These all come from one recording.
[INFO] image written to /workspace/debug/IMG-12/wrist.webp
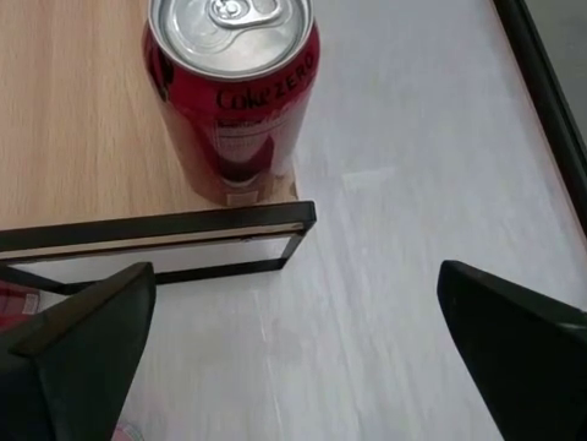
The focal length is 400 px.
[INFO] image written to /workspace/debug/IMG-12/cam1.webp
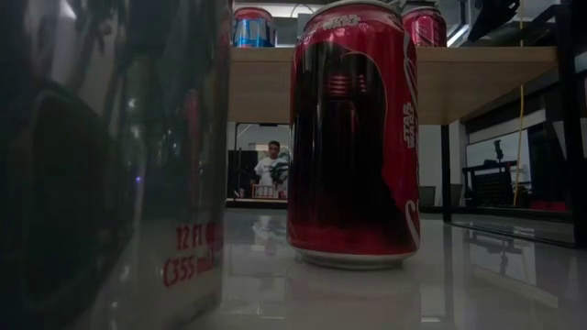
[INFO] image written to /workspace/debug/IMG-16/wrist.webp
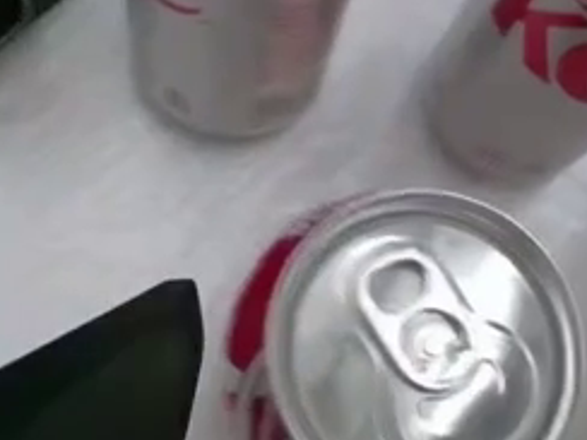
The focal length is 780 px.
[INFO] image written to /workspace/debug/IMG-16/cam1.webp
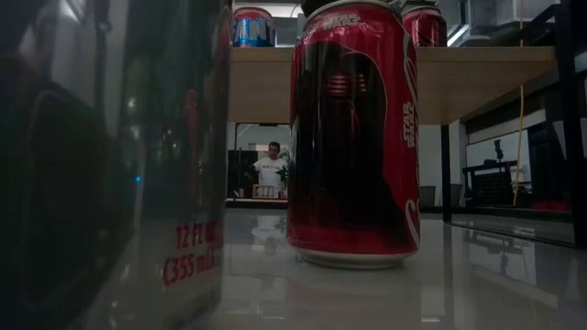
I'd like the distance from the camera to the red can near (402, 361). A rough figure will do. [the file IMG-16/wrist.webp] Maybe 129 mm.
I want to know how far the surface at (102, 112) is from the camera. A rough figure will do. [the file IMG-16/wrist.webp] 271 mm, roughly.
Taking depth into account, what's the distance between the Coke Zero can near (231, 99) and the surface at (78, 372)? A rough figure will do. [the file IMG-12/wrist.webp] Approximately 93 mm.
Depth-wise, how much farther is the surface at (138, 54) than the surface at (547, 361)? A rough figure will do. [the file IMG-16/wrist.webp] About 115 mm.
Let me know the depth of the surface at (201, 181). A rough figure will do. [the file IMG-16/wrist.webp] The depth is 267 mm.
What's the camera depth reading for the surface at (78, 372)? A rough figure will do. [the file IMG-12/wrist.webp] Somewhere near 70 mm.
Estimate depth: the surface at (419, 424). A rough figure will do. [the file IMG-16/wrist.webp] About 127 mm.
